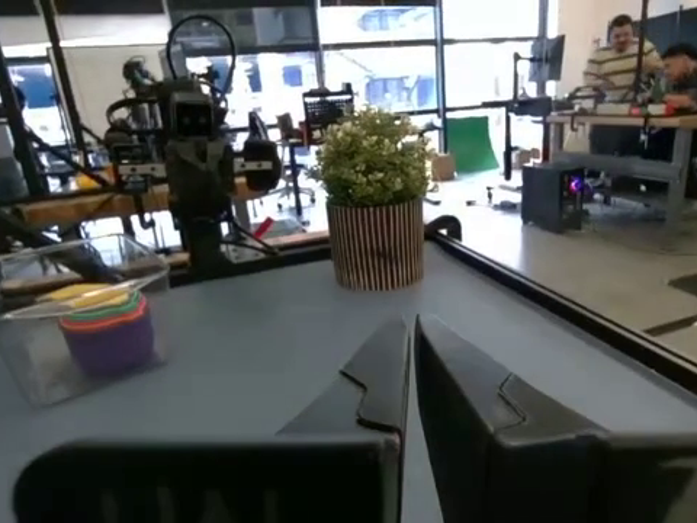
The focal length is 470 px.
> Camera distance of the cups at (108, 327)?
0.435 meters
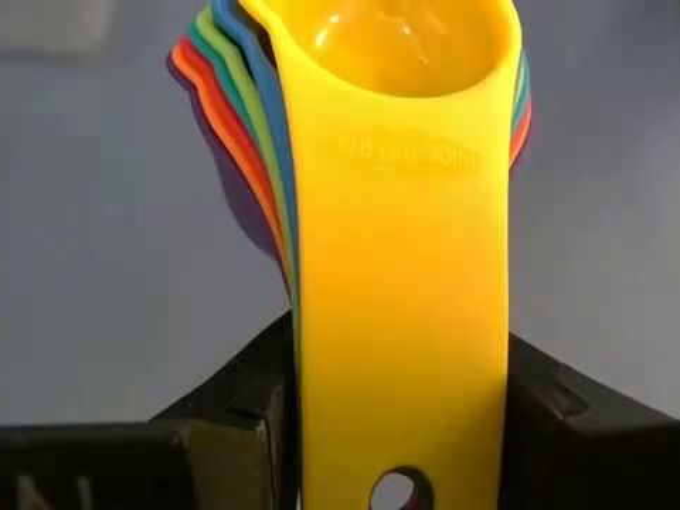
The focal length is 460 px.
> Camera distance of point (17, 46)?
0.240 meters
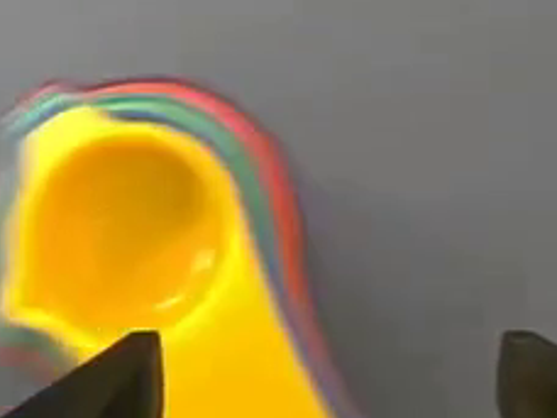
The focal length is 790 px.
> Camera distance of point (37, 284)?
0.181 meters
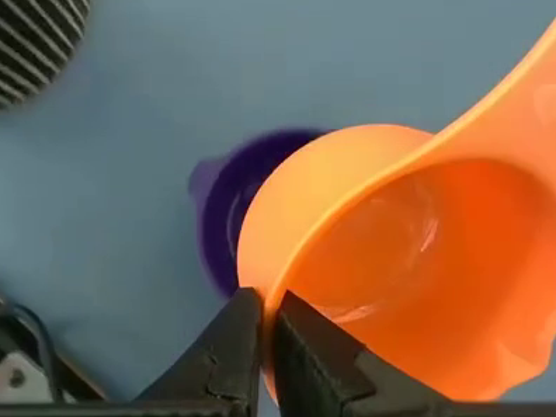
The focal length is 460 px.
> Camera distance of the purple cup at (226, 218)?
0.184 meters
